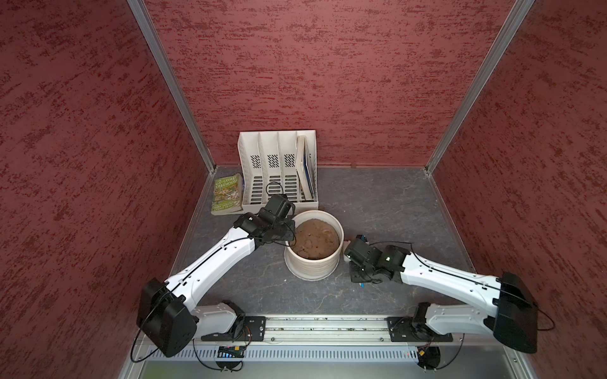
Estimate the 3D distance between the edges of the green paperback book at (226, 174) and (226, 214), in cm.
21.7
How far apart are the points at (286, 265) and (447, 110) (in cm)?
95.6
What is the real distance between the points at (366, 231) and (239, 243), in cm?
63.5
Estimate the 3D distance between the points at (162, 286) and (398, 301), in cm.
74.3
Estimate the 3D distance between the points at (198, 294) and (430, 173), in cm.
125.2
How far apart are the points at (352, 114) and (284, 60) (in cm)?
36.4
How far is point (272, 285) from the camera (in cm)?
84.9
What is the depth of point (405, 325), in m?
0.759
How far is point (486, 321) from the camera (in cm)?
48.5
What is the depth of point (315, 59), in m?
0.841
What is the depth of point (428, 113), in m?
1.027
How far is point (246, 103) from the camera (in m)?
0.985
